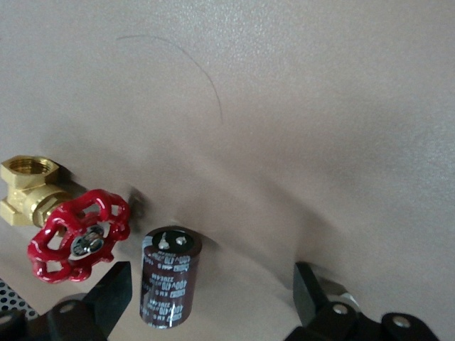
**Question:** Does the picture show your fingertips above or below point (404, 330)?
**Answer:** above

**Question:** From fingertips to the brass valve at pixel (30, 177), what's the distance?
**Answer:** 114 millimetres

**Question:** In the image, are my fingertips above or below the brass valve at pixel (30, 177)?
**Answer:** below

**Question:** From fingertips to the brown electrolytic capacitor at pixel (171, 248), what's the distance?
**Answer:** 41 millimetres

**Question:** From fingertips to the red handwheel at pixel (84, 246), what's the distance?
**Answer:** 73 millimetres

